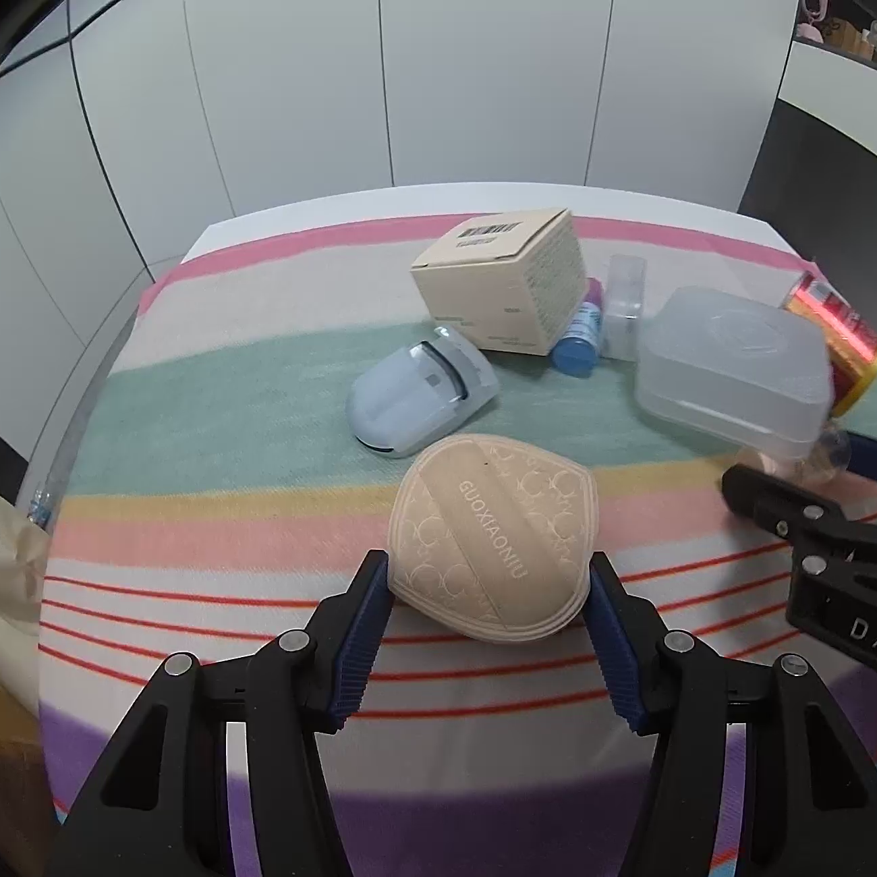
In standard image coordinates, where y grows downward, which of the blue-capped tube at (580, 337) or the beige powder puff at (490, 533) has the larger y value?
the beige powder puff
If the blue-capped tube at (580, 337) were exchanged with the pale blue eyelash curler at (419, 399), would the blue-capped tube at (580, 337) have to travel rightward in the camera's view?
no
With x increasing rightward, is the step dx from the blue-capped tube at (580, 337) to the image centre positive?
no
